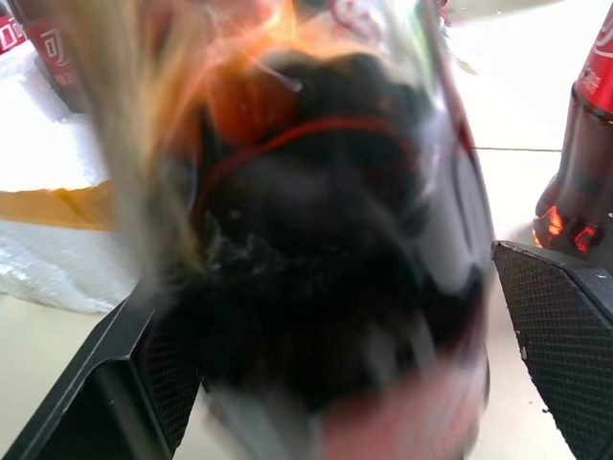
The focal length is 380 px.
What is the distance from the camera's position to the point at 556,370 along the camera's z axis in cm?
7.0

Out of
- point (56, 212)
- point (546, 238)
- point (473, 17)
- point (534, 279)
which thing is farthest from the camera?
point (473, 17)

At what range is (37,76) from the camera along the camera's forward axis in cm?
21.0

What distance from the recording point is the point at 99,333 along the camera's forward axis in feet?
0.205

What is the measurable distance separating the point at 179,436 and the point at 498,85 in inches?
11.87

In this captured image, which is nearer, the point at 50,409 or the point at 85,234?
the point at 50,409

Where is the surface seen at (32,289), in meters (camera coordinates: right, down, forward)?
(-0.142, 0.032, 0.195)

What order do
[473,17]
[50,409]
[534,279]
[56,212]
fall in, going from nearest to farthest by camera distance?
[50,409] → [534,279] → [56,212] → [473,17]

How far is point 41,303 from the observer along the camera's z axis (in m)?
0.206

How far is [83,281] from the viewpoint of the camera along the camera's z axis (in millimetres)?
165

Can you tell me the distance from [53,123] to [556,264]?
23.9 centimetres

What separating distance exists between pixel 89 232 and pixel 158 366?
0.076 meters

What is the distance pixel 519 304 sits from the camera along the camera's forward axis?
0.083 metres

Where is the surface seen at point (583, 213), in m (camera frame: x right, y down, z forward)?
(0.117, -0.007, 0.157)

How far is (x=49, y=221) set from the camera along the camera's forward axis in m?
0.124

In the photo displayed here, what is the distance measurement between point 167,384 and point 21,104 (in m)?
0.212

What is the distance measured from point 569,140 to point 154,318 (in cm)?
16.0

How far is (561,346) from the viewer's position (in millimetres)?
69

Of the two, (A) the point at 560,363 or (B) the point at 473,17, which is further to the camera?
(B) the point at 473,17

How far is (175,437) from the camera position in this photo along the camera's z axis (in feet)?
0.216

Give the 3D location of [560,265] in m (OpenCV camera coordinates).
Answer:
(0.048, 0.007, 0.070)

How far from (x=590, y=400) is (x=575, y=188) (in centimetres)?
12.0

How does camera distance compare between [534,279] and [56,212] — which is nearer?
[534,279]
